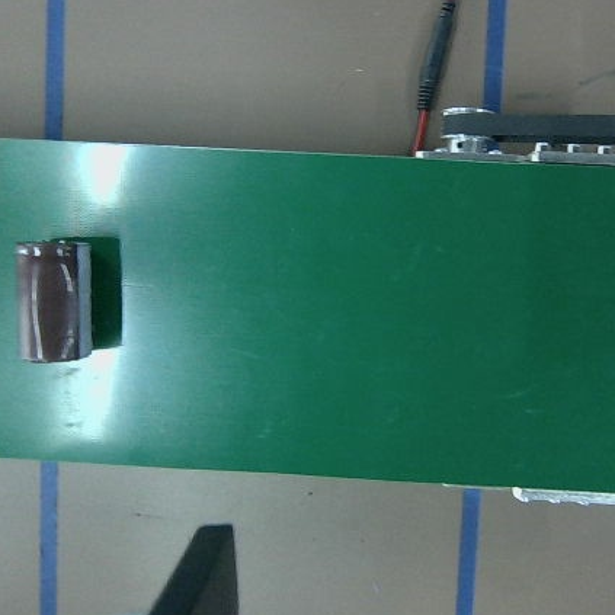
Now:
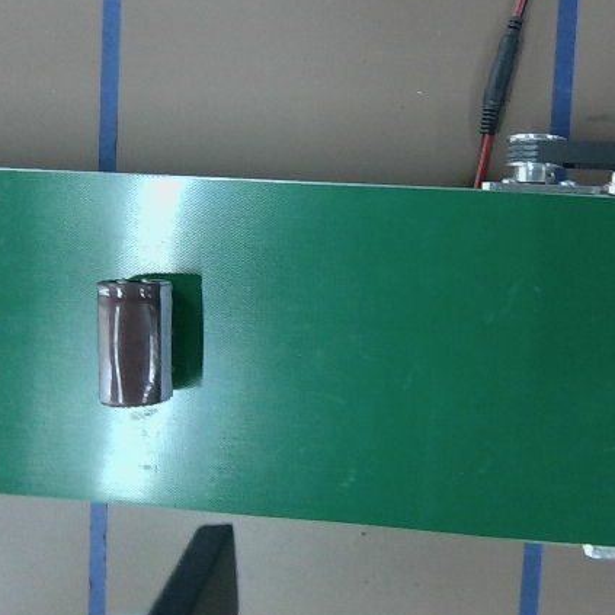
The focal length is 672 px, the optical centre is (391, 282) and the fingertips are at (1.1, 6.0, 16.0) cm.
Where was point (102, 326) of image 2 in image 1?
[21, 285]
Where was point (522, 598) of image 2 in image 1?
[461, 551]
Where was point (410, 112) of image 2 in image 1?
[350, 88]
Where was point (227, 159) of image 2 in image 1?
[168, 129]
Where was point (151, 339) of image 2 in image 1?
[70, 297]
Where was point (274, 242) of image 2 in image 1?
[191, 206]
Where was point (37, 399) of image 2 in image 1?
out of view
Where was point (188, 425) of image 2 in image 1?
[109, 383]
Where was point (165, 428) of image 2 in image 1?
[86, 386]
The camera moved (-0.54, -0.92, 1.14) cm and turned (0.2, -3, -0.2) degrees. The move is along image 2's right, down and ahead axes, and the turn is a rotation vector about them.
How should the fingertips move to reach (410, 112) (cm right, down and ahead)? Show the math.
Same point in image 1: (350, 88)
Lens distortion: too large to triangulate
Depth ≈ 34.7 cm
Right of the camera = (x - centre x) · depth / focal length = (410 - 391) · 34.7 / 672 = 1.0 cm
Down from the camera = (y - centre y) · depth / focal length = (112 - 282) · 34.7 / 672 = -8.8 cm
Offset = (right, down, depth) - fingertips = (1.0, -8.8, 34.7) - (1.1, 6.0, 16.0) = (-0.1, -14.8, 18.7) cm
Between the fingers? no
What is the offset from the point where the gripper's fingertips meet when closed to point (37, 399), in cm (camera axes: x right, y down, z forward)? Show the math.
Same point in image 1: out of view, so can't triangulate
Depth ≈ 30.6 cm
Right of the camera = (x - centre x) · depth / focal length = (37 - 391) · 30.6 / 672 = -16.1 cm
Down from the camera = (y - centre y) · depth / focal length = (399 - 282) · 30.6 / 672 = 5.3 cm
Offset = (right, down, depth) - fingertips = (-16.1, 5.3, 30.6) - (1.1, 6.0, 16.0) = (-17.2, -0.7, 14.6) cm
Between the fingers? no
